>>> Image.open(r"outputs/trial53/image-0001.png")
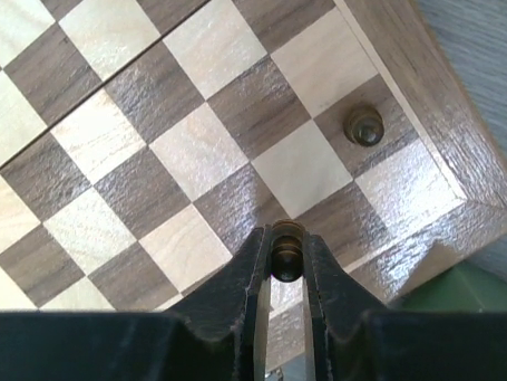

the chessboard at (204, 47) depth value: 169 millimetres.
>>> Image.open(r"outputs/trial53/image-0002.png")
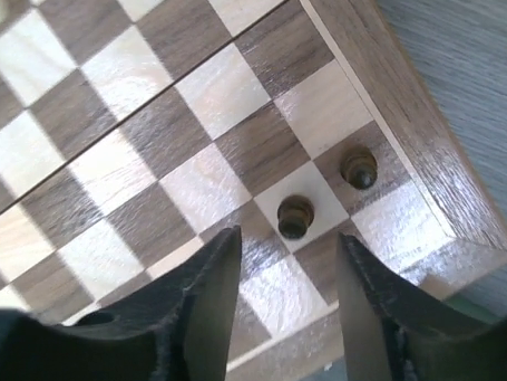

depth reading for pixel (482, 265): 180 millimetres.
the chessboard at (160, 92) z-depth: 186 millimetres.
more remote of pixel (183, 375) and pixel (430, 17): Pixel (430, 17).
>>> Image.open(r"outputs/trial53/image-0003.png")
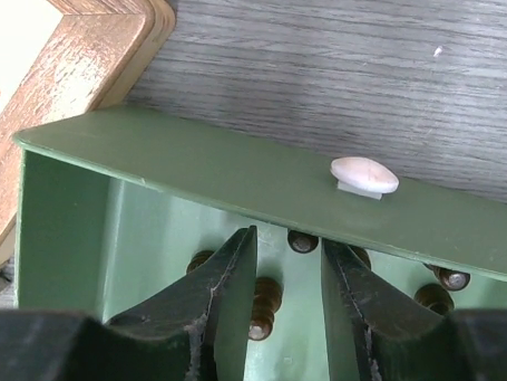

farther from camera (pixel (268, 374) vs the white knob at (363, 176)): Pixel (268, 374).
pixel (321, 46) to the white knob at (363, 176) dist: 56 millimetres.
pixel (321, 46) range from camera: 155 millimetres.
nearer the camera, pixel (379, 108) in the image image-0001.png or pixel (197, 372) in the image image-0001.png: Pixel (197, 372) in the image image-0001.png.
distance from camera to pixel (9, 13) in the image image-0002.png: 190 millimetres.
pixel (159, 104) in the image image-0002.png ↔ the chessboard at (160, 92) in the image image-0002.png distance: 5 millimetres.
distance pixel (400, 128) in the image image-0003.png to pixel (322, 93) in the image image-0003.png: 32 millimetres.
